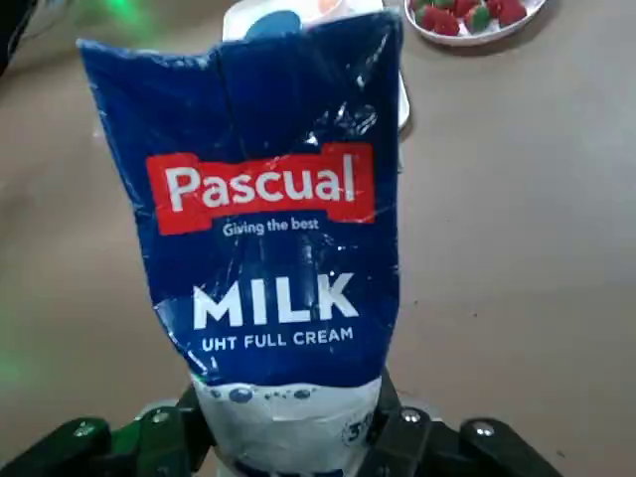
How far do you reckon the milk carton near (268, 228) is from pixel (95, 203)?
0.596m
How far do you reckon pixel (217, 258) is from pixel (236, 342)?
0.022m
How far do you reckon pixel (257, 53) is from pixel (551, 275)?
0.365m
